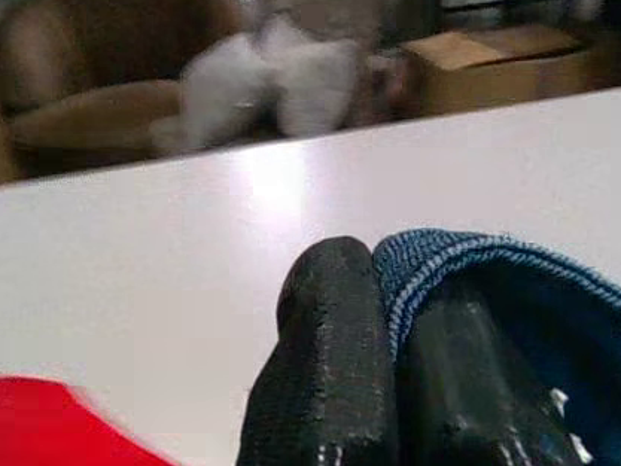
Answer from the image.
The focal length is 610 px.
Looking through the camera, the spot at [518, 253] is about 8.1cm away.
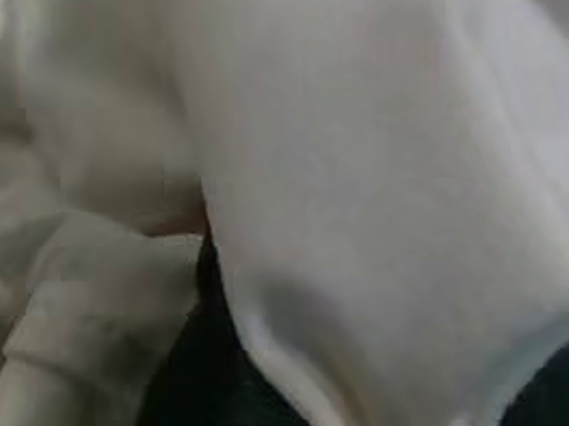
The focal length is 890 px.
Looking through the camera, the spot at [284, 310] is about 6.1cm away.
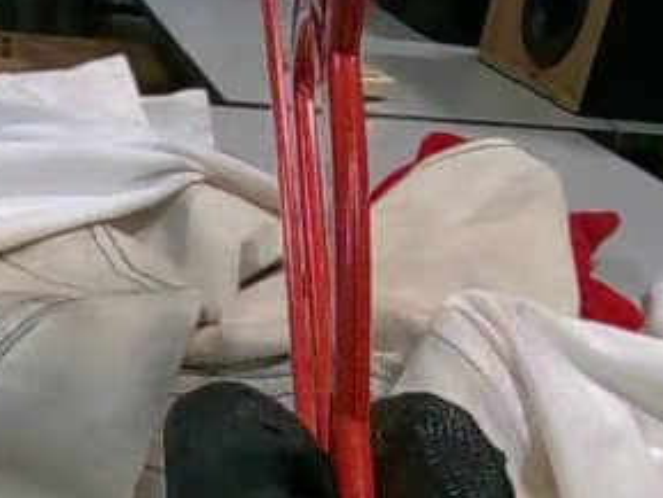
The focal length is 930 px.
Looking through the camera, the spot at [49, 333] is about 21.6cm away.
